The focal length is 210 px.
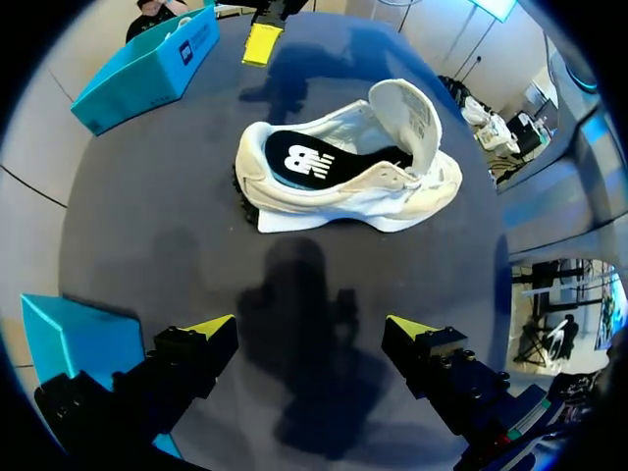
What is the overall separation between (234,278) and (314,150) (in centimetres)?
16.6

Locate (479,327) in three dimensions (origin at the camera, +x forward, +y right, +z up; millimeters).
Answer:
(237, 276, -144)

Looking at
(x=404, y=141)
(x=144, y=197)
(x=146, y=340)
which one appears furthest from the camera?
(x=144, y=197)

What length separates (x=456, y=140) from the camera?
312 mm

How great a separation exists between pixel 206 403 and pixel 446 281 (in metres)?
0.377

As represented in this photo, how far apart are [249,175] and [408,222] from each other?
0.609 ft

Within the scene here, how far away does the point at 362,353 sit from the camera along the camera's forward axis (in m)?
0.221

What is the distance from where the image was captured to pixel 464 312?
0.789 feet

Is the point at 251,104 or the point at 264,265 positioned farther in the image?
the point at 251,104

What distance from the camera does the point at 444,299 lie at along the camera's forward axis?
24.2cm

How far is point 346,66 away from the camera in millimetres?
334

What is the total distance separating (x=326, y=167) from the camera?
19.2cm

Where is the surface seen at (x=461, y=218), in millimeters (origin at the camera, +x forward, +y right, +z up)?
(272, 242, 36)

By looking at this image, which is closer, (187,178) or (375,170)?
(375,170)

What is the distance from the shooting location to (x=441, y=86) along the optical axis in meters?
0.361

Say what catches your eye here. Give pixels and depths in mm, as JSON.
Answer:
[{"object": "black insole", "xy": [305, 158], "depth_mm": 181}]

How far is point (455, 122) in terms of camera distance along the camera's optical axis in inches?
12.91

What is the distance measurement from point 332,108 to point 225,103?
0.188 meters
